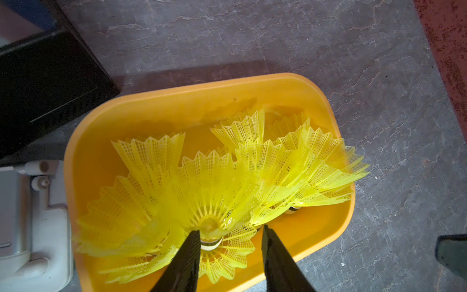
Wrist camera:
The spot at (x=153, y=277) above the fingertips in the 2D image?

No

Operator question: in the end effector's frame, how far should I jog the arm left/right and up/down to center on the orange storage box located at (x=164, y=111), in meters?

0.063 meters left, 0.044 meters up

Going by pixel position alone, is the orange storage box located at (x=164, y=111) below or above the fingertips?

Above

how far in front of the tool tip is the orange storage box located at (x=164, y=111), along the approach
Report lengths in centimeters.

About 9.0 centimeters

